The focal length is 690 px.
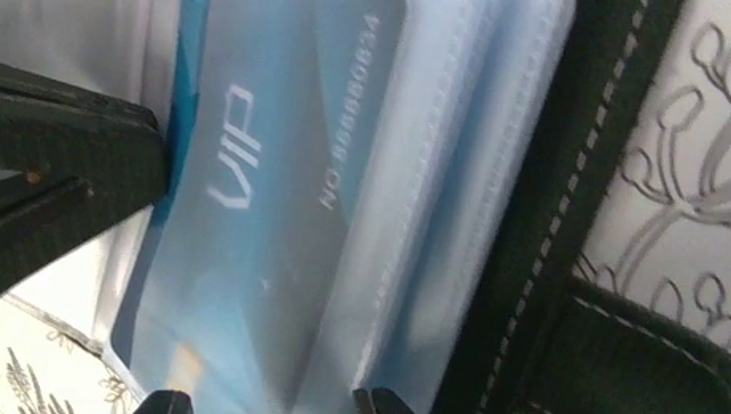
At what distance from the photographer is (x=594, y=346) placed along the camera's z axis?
94 mm

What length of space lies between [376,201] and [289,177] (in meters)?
0.02

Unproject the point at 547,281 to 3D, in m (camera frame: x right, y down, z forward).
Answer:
(0.023, 0.010, 0.095)

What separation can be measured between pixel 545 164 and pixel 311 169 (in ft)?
0.10

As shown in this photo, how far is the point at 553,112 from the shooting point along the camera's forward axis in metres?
0.09

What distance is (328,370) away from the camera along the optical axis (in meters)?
0.10

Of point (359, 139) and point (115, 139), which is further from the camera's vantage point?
point (115, 139)

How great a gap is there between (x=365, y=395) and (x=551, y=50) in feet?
0.16

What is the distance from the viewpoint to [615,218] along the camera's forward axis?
0.303 ft

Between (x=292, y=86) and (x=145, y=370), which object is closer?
(x=292, y=86)

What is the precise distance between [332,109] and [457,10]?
0.02 meters

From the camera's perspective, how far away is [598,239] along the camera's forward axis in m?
0.09

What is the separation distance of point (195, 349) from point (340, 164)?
49 mm

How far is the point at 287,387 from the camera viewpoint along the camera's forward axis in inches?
4.11

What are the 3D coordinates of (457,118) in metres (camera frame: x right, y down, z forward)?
(0.011, -0.011, 0.087)

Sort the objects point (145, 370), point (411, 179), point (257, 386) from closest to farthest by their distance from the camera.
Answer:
point (411, 179) → point (257, 386) → point (145, 370)

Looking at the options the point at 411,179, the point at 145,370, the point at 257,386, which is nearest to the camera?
the point at 411,179

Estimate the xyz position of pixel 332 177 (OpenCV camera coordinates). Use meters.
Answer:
(-0.005, -0.004, 0.095)

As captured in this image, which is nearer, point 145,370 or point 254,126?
point 254,126

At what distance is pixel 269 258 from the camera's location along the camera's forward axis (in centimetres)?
10.5

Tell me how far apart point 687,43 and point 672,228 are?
0.02 metres

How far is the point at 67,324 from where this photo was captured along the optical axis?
0.16m

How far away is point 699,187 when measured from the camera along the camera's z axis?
8.7 cm
